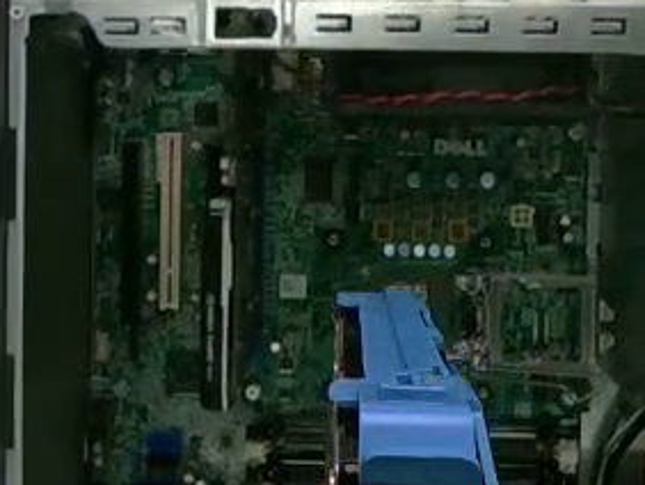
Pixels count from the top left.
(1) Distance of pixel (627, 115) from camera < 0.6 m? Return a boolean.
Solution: True
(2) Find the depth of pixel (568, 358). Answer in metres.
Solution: 0.450 m.
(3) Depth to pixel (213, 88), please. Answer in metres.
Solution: 0.446 m.
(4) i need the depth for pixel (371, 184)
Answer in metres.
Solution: 0.448 m.
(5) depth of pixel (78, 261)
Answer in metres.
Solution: 0.418 m.
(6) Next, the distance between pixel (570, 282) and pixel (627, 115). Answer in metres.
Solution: 0.086 m.
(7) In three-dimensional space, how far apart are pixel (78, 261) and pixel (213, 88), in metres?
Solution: 0.106 m.
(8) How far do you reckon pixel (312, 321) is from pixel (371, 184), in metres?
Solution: 0.074 m.
